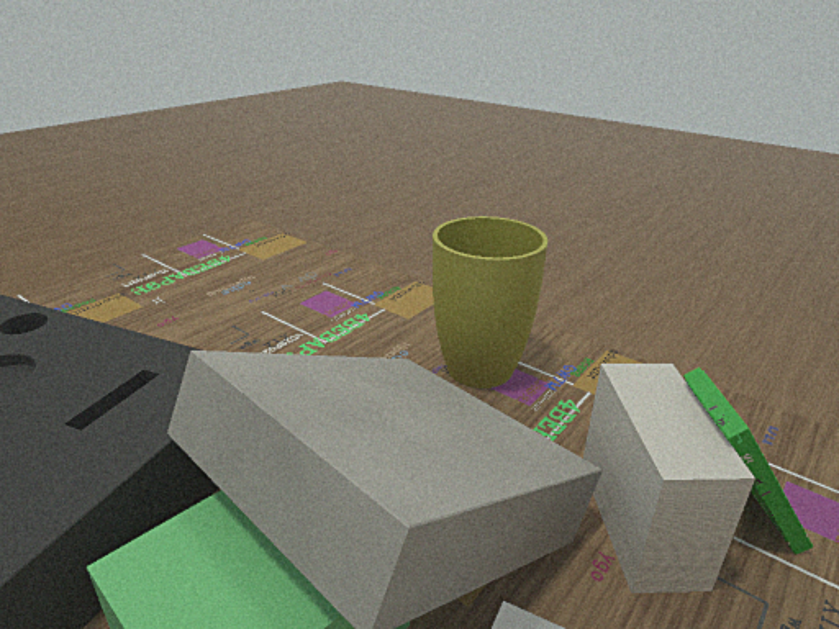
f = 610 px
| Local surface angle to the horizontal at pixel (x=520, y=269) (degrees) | 90 |
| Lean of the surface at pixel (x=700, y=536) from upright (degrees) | 0 |
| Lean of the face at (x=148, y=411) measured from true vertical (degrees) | 90 |
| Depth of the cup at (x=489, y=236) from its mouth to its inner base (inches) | 3.4 |
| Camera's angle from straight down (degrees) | 61 |
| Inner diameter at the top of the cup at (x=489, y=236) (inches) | 2.3 |
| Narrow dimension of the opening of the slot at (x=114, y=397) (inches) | 0.4 |
